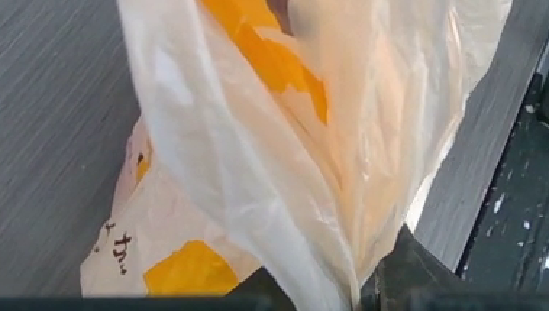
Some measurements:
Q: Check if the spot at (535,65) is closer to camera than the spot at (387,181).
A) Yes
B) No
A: B
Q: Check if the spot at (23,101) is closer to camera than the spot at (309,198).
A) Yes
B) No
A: B
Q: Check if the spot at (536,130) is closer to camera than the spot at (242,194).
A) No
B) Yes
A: A
